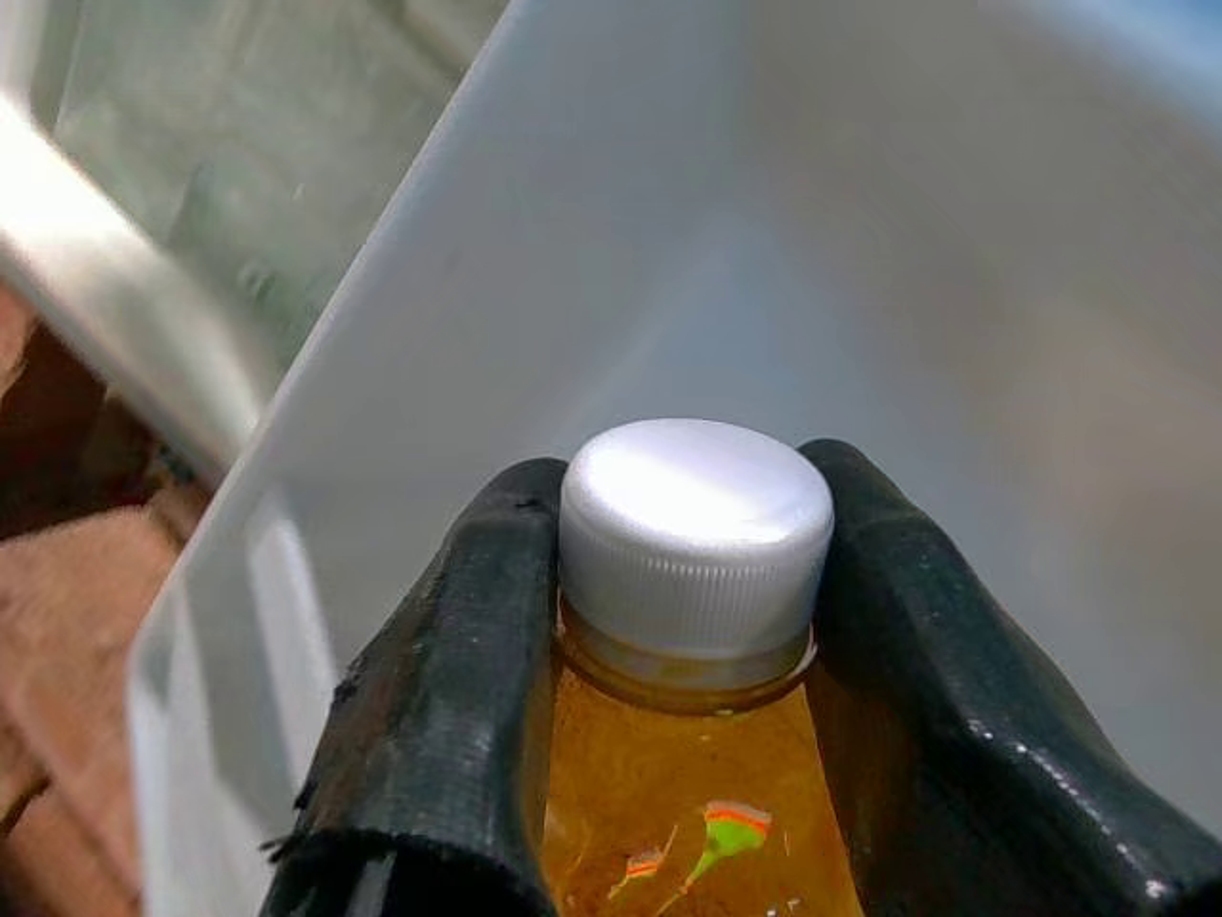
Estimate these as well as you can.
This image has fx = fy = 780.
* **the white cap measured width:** 1.0 in.
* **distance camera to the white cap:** 2.8 in.
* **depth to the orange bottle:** 3.1 in.
